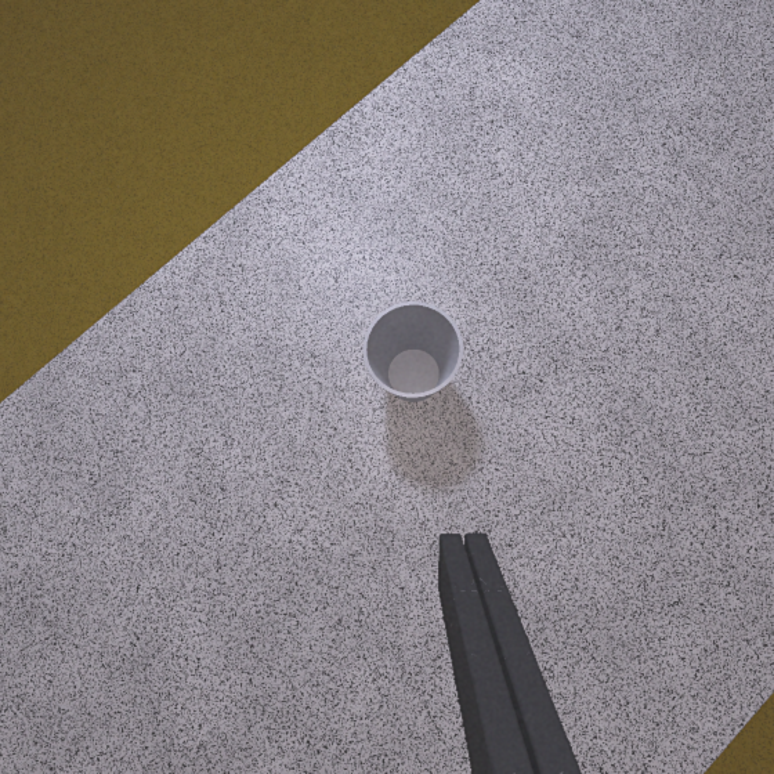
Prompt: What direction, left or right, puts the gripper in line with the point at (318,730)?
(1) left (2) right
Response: 1

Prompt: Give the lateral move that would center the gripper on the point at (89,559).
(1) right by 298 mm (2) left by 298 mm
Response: 2

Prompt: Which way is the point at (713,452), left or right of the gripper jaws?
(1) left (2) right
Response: 2

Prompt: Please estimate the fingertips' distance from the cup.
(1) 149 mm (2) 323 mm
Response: 2

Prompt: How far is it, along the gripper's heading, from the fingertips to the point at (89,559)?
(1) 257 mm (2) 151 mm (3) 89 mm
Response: 1

